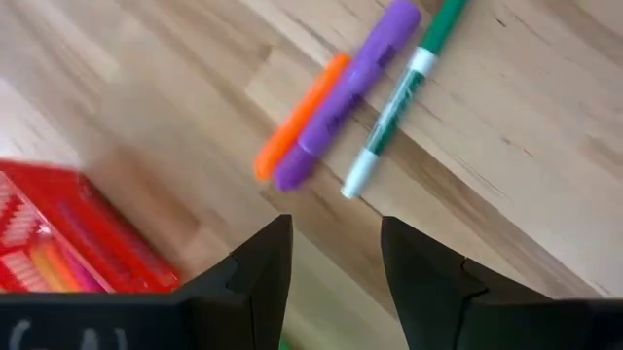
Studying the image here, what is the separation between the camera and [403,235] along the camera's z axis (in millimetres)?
88

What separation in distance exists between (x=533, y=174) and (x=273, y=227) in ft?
0.486

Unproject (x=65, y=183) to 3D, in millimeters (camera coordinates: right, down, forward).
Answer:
(-174, 4, 219)

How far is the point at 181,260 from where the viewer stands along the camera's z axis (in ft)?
0.741

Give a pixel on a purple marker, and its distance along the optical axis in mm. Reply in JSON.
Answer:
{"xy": [348, 93], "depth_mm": 173}

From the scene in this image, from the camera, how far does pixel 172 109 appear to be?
218 millimetres

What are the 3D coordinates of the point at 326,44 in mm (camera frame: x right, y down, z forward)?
(8, -80, 187)

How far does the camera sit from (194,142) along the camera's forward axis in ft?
0.708

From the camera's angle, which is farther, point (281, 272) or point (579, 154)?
point (579, 154)

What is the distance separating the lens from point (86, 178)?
24.0 centimetres

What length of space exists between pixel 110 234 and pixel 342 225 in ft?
0.513

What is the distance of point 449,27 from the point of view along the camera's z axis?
0.165 m

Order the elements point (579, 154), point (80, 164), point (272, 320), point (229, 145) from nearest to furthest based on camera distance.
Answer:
point (272, 320) → point (579, 154) → point (229, 145) → point (80, 164)

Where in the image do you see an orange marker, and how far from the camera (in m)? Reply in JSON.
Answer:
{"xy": [301, 117], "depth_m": 0.191}

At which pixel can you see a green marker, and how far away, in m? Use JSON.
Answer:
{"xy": [399, 97], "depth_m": 0.172}

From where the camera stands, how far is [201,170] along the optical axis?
0.708ft

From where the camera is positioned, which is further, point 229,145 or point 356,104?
point 229,145

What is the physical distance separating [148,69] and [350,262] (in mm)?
191

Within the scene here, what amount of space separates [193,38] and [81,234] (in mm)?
144

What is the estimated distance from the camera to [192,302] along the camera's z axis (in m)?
0.034
